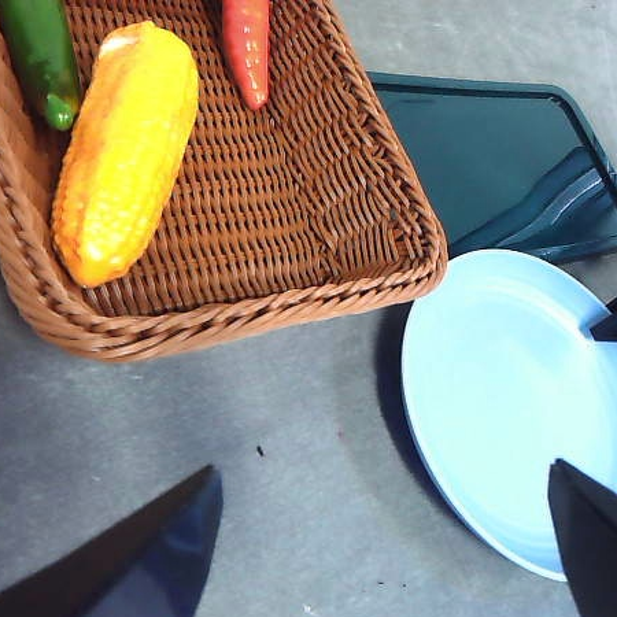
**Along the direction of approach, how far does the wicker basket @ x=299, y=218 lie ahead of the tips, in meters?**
0.255

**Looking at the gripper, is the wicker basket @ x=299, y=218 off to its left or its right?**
left

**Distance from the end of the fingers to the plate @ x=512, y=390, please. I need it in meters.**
0.279

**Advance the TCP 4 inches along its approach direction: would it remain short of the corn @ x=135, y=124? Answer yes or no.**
Yes

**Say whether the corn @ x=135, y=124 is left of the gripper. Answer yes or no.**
Yes

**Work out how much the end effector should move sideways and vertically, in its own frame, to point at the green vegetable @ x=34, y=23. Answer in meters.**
left: 0.168, up: 0.103

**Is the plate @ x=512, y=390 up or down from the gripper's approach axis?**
down

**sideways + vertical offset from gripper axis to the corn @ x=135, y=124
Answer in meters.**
left: 0.111, up: 0.060

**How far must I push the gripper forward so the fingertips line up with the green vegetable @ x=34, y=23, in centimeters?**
22.2

